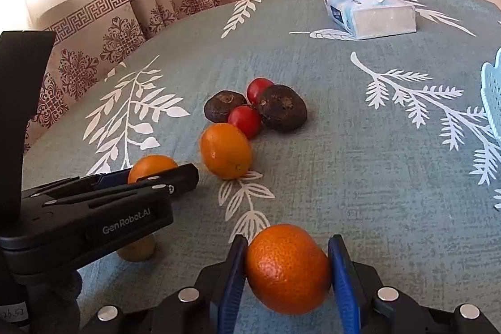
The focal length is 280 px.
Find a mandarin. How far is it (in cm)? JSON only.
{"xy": [288, 268], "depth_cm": 9.8}
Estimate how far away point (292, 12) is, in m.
0.426
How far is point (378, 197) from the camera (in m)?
0.161
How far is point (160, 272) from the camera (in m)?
0.152
